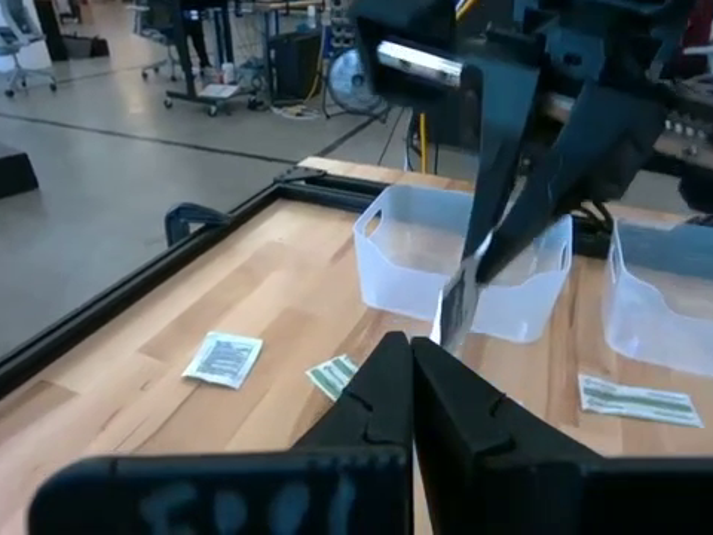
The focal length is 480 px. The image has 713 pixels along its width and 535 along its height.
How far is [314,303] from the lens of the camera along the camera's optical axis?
0.484 metres

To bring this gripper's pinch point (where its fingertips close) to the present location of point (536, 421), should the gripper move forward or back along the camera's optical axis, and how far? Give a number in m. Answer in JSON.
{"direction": "back", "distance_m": 0.042}

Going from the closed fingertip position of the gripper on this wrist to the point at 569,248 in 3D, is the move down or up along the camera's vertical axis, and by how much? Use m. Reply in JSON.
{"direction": "up", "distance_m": 0.036}

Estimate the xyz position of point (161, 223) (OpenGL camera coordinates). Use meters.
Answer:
(-0.993, 0.223, -2.475)

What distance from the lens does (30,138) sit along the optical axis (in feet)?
11.694

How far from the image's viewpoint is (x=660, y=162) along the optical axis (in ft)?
0.625

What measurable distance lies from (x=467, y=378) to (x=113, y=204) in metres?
2.946

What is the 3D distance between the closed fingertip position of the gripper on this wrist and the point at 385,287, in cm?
35.2

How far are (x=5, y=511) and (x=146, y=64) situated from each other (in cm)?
597.5

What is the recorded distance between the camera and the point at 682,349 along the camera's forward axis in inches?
15.55

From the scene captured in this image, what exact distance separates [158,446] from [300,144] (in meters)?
3.340

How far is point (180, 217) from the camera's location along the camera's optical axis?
0.589 m

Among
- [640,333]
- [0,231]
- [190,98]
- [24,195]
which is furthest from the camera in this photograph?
[190,98]

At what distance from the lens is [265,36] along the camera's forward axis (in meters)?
3.872

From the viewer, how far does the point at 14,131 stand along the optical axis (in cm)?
371.4

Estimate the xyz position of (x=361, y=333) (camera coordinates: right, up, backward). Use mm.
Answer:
(5, -61, -446)

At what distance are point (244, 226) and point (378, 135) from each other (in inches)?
124.52

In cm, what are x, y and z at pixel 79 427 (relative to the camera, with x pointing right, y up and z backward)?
(-20.1, -11.6, -35.2)

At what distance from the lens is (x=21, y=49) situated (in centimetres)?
465.4

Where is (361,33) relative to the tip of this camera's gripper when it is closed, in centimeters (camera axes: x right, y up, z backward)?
(-1.1, 12.2, -10.1)

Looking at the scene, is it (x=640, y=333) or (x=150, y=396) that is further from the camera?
(x=640, y=333)

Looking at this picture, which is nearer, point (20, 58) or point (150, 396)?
point (150, 396)

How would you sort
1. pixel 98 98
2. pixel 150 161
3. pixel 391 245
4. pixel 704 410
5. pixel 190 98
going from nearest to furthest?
pixel 704 410
pixel 391 245
pixel 150 161
pixel 190 98
pixel 98 98

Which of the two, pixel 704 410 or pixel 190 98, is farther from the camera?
pixel 190 98

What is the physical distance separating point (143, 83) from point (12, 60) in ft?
3.817

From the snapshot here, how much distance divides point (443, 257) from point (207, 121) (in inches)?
153.15

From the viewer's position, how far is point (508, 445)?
0.197ft
